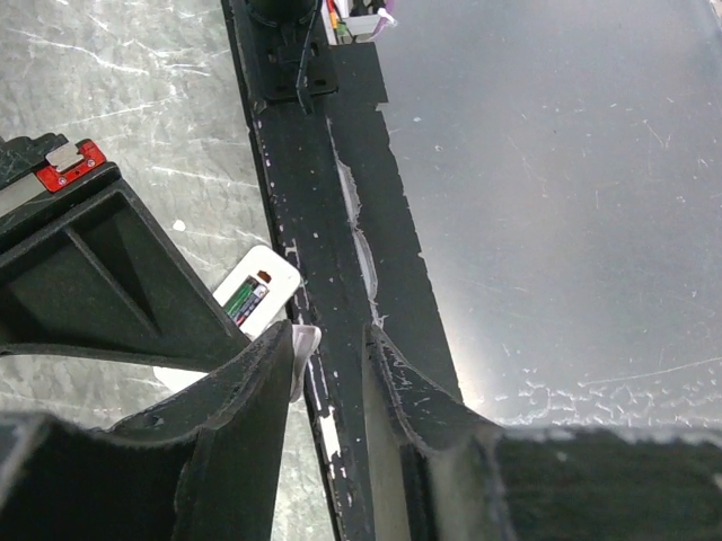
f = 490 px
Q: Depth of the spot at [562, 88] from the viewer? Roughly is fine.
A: Somewhere near 48 cm.
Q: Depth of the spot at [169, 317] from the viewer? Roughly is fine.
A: Somewhere near 17 cm.
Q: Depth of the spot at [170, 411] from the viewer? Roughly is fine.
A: Somewhere near 8 cm.
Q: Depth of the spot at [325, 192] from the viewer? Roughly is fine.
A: Somewhere near 43 cm.
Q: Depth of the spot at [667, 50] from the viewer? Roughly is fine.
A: Somewhere near 51 cm.
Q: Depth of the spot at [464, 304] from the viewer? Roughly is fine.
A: Somewhere near 42 cm.
